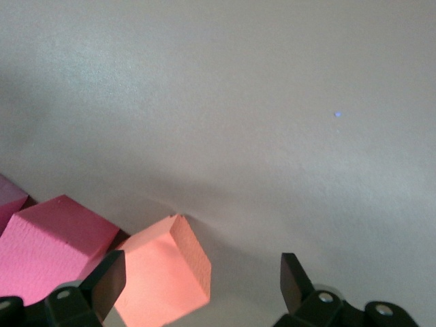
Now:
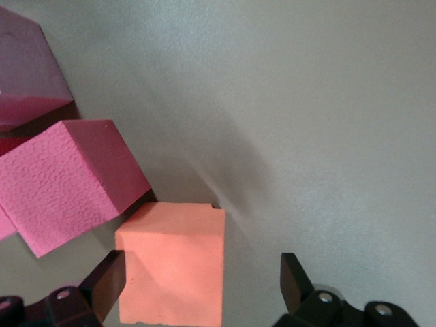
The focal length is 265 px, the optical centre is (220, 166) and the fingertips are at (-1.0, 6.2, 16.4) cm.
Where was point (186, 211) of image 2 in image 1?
[149, 230]
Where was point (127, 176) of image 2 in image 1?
[91, 228]
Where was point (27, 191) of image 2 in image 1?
[17, 277]
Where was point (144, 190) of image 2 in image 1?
[112, 232]
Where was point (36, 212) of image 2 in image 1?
[30, 289]
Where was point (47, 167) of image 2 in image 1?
[21, 252]
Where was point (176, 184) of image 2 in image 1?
[137, 215]
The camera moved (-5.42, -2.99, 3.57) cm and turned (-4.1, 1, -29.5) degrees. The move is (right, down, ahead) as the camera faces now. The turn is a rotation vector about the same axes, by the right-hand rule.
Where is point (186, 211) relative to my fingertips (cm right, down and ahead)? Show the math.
Same point in image 1: (149, 230)
Lens distortion: small
With the camera's turn undone = (149, 230) rotated by (4.1, -1, 29.5) degrees = (127, 167)
Shift in x = 127 - 186 = -59 px
Pixels from centre = 127 - 220 = -93 px
Depth = (focal length · move right - pixels from centre · move ahead) / shift = (265 · (-5.42) - (-93) · 3.57) / (-59) = (-1436.3 - (-332.01)) / (-59) = -1104.29 / (-59) = 18.7 cm
Right of the camera = (x - centre x) · depth / focal length = (186 - 220) · 18.7 / 265 = -2.4 cm
Down from the camera = (y - centre y) · depth / focal length = (211 - 166) · 18.7 / 265 = 3.2 cm
From the fingertips = (right, down, depth) - fingertips = (-2.4, 3.2, 18.7) - (-1.0, 6.2, 16.4) = (-1.4, -3.0, 2.3) cm
Between the fingers? no
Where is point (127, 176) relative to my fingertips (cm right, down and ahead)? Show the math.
Same point in image 1: (91, 228)
Lens distortion: small
With the camera's turn undone = (91, 228) rotated by (4.1, -1, 29.5) degrees = (77, 137)
Shift in x = 77 - 127 = -50 px
Pixels from centre = 77 - 220 = -143 px
Depth = (focal length · move right - pixels from centre · move ahead) / shift = (265 · (-5.42) - (-143) · 3.57) / (-50) = (-1436.3 - (-510.51)) / (-50) = -925.79 / (-50) = 18.5 cm
Right of the camera = (x - centre x) · depth / focal length = (127 - 220) · 18.5 / 265 = -6.5 cm
Down from the camera = (y - centre y) · depth / focal length = (176 - 166) · 18.5 / 265 = 0.7 cm
From the fingertips = (right, down, depth) - fingertips = (-6.5, 0.7, 18.5) - (-1.0, 6.2, 16.4) = (-5.5, -5.5, 2.1) cm
Between the fingers? no
